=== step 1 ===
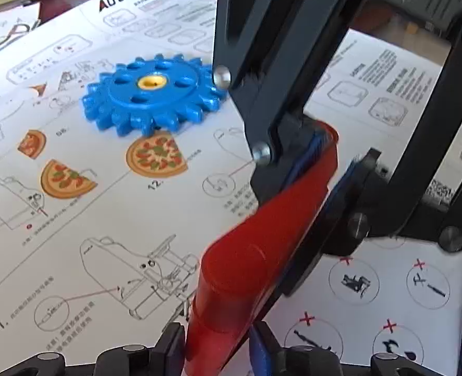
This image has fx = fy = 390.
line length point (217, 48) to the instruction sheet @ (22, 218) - 18.6 cm
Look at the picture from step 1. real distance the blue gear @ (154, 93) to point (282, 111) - 21.6 cm
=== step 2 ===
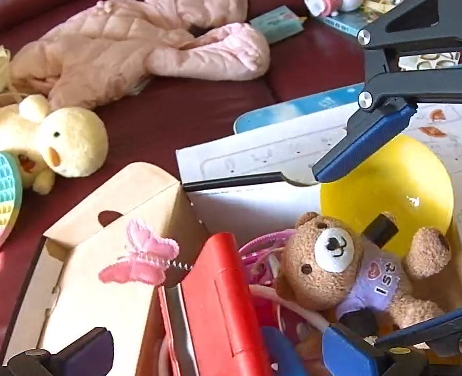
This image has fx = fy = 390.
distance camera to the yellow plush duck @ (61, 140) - 51.6 cm
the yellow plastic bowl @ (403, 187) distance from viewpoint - 27.9 cm
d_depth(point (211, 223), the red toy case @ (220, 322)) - 18.3 cm
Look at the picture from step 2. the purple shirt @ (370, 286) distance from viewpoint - 22.4 cm
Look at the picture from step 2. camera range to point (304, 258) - 22.7 cm
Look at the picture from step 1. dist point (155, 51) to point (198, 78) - 10.2 cm
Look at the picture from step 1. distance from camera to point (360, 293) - 19.9 cm
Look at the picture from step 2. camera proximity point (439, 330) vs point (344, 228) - Point (439, 330)
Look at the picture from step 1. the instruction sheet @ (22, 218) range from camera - 23.3 cm
